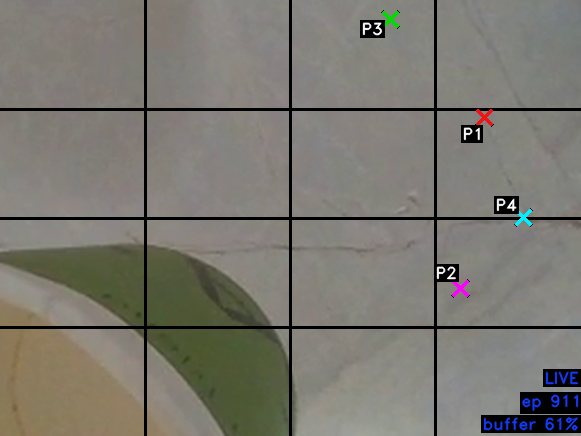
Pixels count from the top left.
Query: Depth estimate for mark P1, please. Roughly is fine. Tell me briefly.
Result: Estimated at 19 cm.
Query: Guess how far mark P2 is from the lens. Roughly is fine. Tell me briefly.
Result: Looks like 20 cm.
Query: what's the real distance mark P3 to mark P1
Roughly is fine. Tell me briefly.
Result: Approximately 3 cm.
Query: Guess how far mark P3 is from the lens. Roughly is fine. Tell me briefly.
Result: The depth is 20 cm.
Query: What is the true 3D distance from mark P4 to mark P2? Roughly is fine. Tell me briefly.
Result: Around 2 cm.
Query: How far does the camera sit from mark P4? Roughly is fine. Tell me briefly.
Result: Maybe 19 cm.
